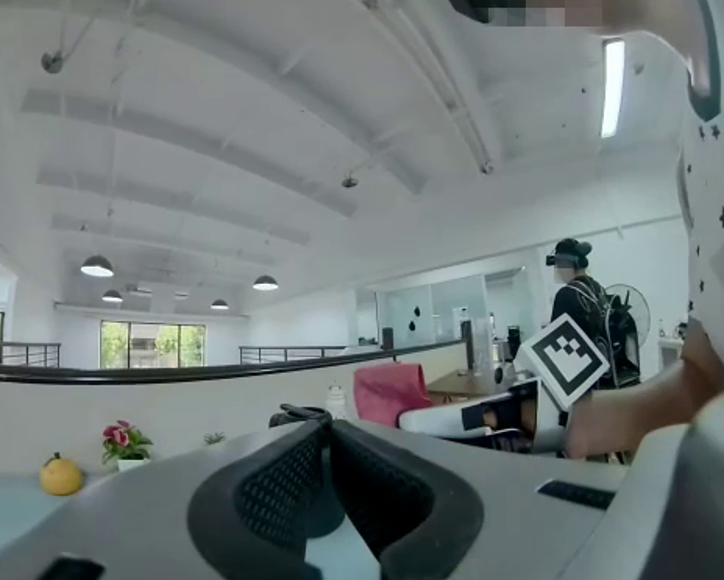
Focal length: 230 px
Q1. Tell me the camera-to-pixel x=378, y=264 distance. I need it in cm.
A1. 437

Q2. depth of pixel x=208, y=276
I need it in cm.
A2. 518

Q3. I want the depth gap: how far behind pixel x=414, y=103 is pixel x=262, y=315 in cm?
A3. 313

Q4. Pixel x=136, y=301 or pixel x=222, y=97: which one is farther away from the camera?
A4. pixel x=136, y=301

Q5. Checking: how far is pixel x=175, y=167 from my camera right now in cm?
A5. 258

